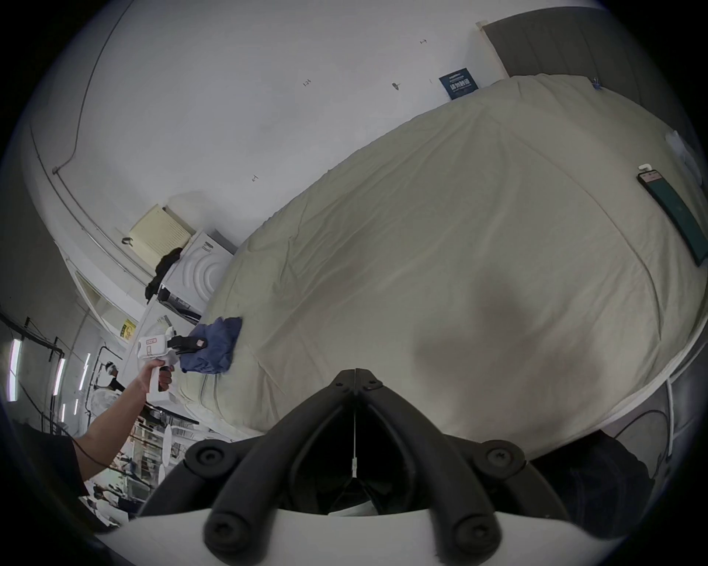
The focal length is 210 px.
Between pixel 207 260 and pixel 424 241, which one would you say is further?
pixel 207 260

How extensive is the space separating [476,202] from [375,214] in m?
0.197

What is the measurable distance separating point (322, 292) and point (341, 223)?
0.608 ft

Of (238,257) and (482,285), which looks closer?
(482,285)

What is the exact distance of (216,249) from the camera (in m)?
1.377

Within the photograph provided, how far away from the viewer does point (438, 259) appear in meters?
0.242

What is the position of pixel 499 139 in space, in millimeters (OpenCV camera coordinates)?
(286, -282, 281)

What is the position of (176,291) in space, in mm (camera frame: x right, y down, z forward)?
(-1125, 51, 1013)

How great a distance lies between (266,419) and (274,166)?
1.286 metres

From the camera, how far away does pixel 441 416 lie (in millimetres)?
146

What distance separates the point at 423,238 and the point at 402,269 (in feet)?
0.182

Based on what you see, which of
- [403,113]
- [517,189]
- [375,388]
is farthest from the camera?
[403,113]

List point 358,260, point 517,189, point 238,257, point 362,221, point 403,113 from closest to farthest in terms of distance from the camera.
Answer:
point 517,189
point 358,260
point 362,221
point 403,113
point 238,257

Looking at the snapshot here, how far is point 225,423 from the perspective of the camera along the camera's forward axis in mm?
373

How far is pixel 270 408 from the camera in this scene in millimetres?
277

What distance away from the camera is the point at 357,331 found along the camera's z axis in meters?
0.259

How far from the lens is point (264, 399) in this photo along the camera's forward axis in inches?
11.67

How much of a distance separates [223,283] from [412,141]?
3.684 feet

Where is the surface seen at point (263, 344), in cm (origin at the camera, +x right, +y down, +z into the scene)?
(-18.1, 12.2, 38.2)

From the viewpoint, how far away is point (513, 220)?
0.198 metres

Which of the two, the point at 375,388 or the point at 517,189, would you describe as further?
the point at 517,189

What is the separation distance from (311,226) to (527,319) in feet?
1.790

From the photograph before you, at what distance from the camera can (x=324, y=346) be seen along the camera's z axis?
0.280 m
